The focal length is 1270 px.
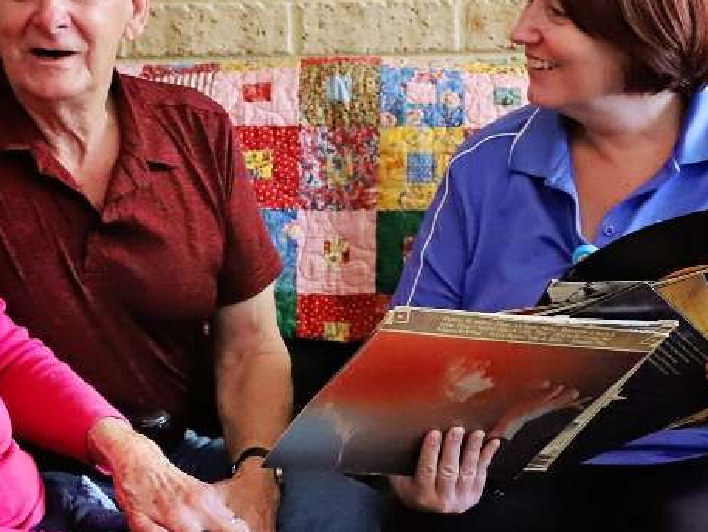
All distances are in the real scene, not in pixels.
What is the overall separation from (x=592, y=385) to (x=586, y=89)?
0.47m

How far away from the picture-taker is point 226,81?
215cm

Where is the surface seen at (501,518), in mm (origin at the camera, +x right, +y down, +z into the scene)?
(180, 308, 1546)

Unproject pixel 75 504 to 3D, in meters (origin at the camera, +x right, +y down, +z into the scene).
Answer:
(-0.33, 0.28, 1.49)

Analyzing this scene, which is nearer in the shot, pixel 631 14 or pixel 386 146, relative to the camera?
pixel 631 14

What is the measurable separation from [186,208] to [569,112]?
0.56m

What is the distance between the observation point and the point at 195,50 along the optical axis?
2498 millimetres

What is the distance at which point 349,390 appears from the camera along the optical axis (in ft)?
4.14

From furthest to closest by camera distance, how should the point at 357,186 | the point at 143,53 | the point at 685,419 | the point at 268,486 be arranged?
the point at 143,53, the point at 357,186, the point at 268,486, the point at 685,419

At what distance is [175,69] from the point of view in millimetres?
2181

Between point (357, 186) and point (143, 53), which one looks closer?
point (357, 186)

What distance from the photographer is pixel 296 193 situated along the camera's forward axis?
6.90ft

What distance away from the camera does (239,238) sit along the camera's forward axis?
184 cm

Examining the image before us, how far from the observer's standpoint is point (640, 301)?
3.97ft

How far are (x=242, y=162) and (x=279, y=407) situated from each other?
0.37 m

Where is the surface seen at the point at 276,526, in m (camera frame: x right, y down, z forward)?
(-0.10, 0.34, 1.66)

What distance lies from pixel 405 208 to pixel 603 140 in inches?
19.0

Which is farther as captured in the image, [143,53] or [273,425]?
[143,53]

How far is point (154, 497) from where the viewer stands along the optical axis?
4.72 feet

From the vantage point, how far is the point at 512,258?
5.43ft

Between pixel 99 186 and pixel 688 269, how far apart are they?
35.2 inches

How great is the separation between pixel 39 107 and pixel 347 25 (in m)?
0.84

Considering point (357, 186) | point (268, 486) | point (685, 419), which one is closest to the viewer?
point (685, 419)
